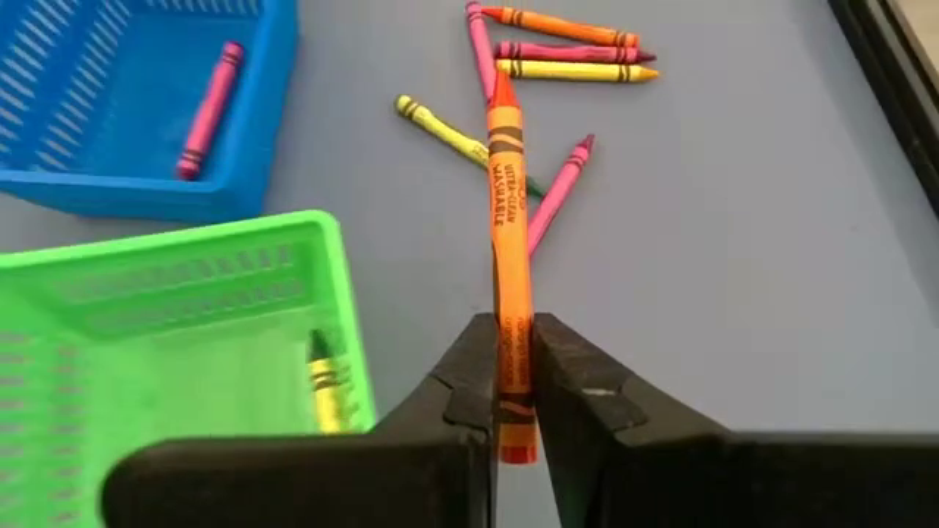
> What distance is the blue basket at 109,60 from the robot's fingertips?
[A] 1342 millimeters
[B] 783 millimeters
[C] 457 millimeters
[D] 267 millimeters
D
> In the gripper frame, what is the left/right and up/down move toward the yellow crayon at 520,68?
[A] right 17 millimeters; down 64 millimeters
[B] right 17 millimeters; up 64 millimeters
B
> how far to the pink crayon at 210,112 from gripper tips in each direction
[A] left 138 millimeters; up 43 millimeters; forward 150 millimeters
[B] right 138 millimeters; up 43 millimeters; forward 150 millimeters
[C] left 138 millimeters; down 43 millimeters; forward 150 millimeters
[D] right 138 millimeters; down 43 millimeters; forward 150 millimeters
A
> Are my finger tips less than 81 millimeters off from the green tray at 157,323?
[A] No
[B] Yes
A
> From this vantage point, how far off is the yellow crayon at 520,68?
[A] 2499 millimeters
[B] 550 millimeters
[C] 1172 millimeters
[D] 258 millimeters
D
